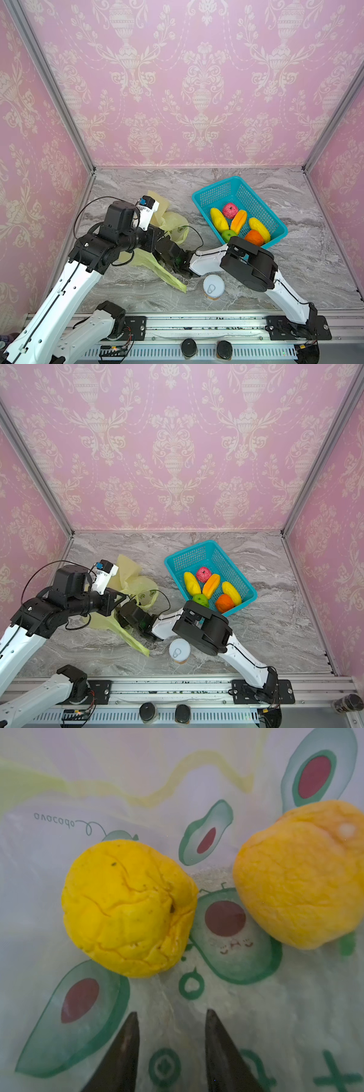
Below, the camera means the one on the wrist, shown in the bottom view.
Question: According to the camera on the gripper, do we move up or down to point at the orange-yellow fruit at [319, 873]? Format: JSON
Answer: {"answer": "up"}

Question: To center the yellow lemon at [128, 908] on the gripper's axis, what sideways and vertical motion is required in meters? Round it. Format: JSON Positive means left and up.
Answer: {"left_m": 0.02, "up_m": 0.05}

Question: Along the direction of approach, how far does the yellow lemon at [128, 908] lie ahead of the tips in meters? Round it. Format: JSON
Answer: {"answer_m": 0.02}

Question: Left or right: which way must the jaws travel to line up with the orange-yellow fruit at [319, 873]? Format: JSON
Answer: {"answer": "right"}

